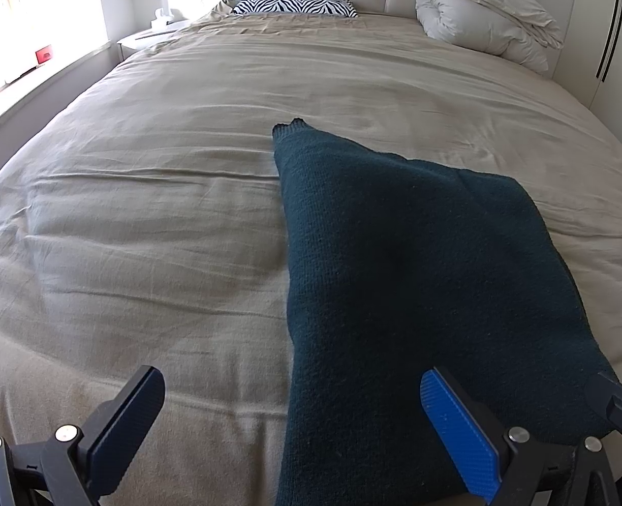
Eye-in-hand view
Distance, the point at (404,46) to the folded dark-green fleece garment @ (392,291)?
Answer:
Roughly 37.8 inches
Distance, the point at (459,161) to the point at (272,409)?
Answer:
Roughly 13.1 inches
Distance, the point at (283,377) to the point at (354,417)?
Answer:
Roughly 2.0 inches
